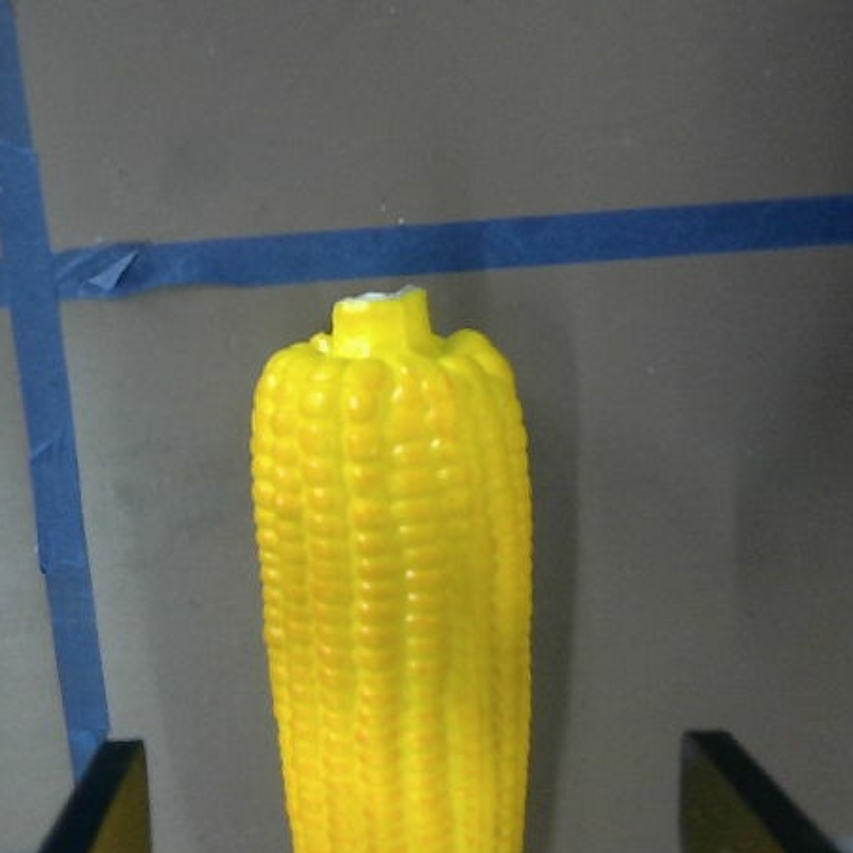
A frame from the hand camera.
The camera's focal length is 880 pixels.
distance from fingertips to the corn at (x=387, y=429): 6.2 cm
